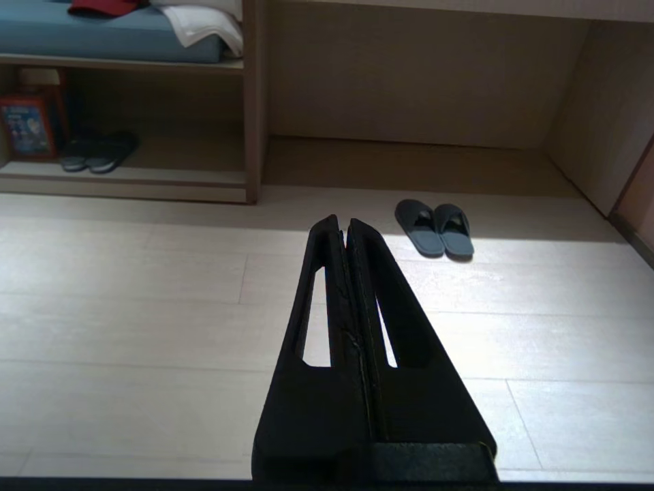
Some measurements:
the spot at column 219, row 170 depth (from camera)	1.43 m
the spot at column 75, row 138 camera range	1.45 m
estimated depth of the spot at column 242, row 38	1.14 m
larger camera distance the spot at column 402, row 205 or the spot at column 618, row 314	The spot at column 402, row 205
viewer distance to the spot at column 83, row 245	1.19 m
